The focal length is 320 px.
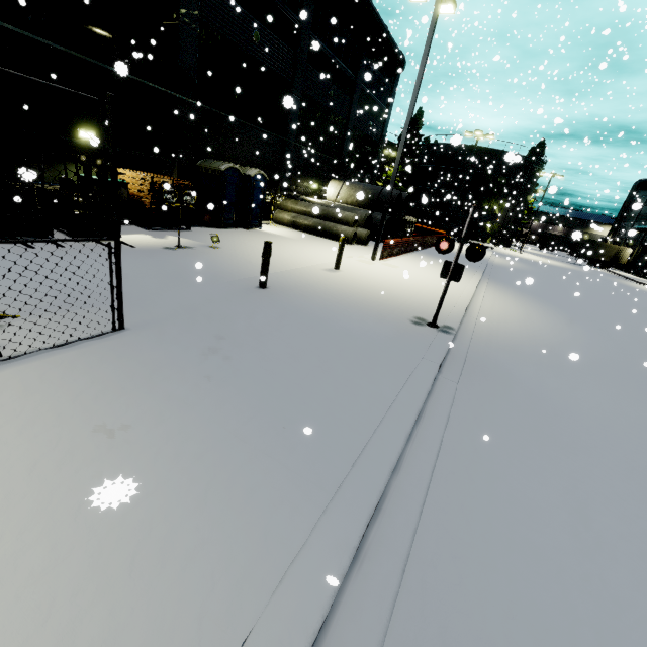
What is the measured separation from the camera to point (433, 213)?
49.5 metres

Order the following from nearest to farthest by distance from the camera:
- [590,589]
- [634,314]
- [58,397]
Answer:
[590,589]
[58,397]
[634,314]

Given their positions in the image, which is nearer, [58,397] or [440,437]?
[58,397]

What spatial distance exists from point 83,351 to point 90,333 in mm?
384

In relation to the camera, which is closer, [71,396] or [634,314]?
[71,396]

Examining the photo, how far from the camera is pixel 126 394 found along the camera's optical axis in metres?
3.67

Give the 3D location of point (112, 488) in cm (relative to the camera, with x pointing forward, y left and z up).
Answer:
(99, 64, -50)

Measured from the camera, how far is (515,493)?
150 inches

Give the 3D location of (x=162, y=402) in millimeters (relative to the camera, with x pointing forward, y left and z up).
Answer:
(3670, 1829, -900)

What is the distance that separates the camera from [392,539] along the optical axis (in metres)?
2.91

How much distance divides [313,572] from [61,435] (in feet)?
8.44

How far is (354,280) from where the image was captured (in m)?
10.8

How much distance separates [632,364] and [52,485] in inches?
507

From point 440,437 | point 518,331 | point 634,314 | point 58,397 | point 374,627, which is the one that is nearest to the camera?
point 374,627

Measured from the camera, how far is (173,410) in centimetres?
359

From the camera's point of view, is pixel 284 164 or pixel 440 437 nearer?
pixel 440 437

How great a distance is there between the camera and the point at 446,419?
4.81m

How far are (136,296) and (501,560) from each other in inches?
278

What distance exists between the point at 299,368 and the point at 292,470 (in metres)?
1.93

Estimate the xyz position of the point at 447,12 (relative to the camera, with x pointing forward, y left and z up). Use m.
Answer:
(12.49, -4.78, 12.00)

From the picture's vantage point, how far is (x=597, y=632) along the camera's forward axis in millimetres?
2611

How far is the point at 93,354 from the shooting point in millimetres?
4246

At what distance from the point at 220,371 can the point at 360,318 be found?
12.7ft
